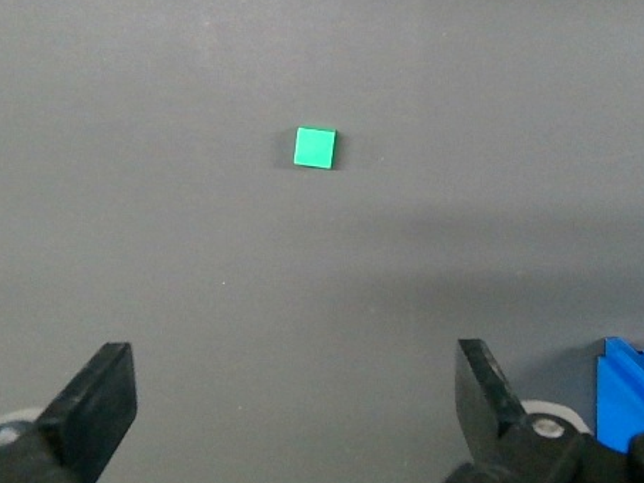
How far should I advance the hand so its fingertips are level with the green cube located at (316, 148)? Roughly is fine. 37 centimeters forward.
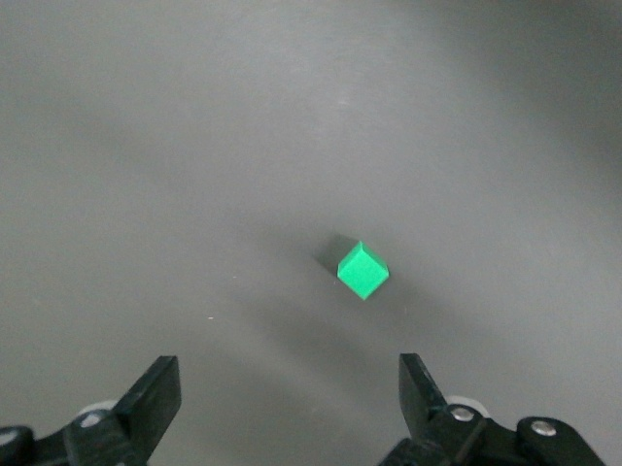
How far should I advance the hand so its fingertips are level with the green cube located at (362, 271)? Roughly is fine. 19 centimeters forward.
